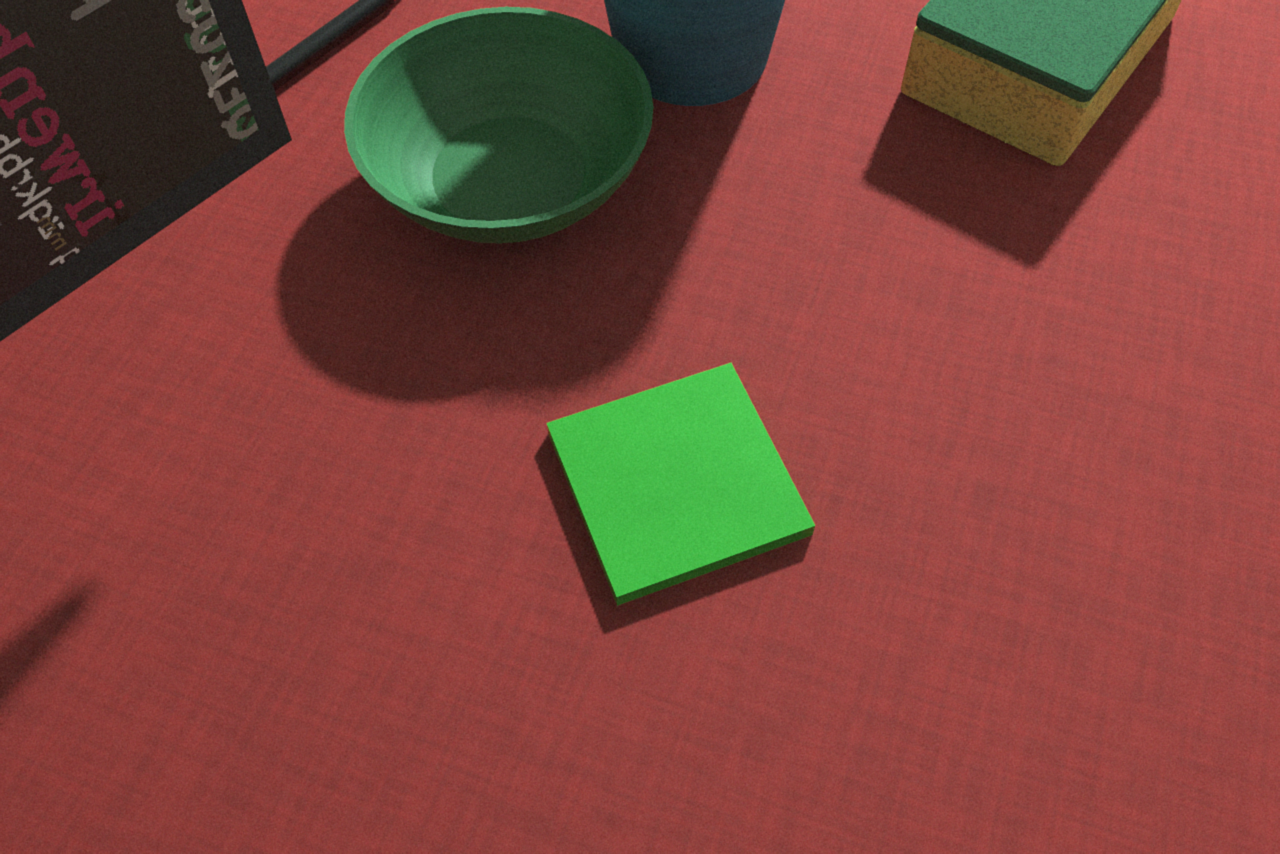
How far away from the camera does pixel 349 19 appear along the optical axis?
48.7 centimetres

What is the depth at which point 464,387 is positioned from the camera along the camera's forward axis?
40.2 cm

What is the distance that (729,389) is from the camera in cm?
39.3

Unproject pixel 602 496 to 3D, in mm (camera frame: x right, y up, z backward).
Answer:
(-12, -22, -372)

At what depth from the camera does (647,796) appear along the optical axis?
0.33 m

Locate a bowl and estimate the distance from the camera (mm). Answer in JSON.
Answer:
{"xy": [499, 122], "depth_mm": 462}

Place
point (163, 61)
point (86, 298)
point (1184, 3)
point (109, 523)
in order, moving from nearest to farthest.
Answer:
1. point (163, 61)
2. point (109, 523)
3. point (86, 298)
4. point (1184, 3)

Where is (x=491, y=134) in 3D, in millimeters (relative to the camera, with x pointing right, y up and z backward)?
(-58, 114, -459)

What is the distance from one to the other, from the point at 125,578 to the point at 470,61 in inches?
9.05

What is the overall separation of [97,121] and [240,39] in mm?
44

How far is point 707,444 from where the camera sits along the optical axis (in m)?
0.38

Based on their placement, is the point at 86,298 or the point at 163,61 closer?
the point at 163,61

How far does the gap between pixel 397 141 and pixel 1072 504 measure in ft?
0.90

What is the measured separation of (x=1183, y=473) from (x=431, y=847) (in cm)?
26.1

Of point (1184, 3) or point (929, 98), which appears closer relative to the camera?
point (929, 98)

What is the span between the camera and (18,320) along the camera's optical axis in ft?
1.03

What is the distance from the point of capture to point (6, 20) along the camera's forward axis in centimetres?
26.4

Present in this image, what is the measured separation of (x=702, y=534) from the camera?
0.36m
